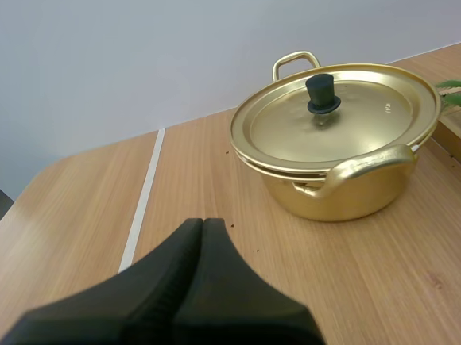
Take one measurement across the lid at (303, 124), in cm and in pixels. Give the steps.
Real size ≈ 16.4 cm
Edge pixels: (235, 146), (431, 86)
Apparent size = √((431 - 235)² + (146 - 86)²) = 205 px
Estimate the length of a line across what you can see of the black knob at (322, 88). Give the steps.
Real size ≈ 3.2 cm
Edge pixels: (322, 73), (324, 113)
Apparent size = √((324 - 322)² + (113 - 73)²) = 40 px
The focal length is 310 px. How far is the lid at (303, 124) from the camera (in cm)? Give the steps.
Distance from the camera = focal length × real size / apparent size = 310 × 16.4 / 205 = 24.8 cm
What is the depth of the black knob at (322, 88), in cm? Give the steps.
Distance from the camera = focal length × real size / apparent size = 310 × 3.2 / 40 = 24.8 cm
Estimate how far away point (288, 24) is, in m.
0.412
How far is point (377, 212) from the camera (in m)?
0.252
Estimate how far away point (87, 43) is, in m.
0.407
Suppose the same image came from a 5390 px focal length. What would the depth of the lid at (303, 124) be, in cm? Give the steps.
Distance from the camera = focal length × real size / apparent size = 5390 × 16.4 / 205 = 431.2 cm
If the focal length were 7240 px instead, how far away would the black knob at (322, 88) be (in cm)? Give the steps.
Distance from the camera = focal length × real size / apparent size = 7240 × 3.2 / 40 = 579.2 cm
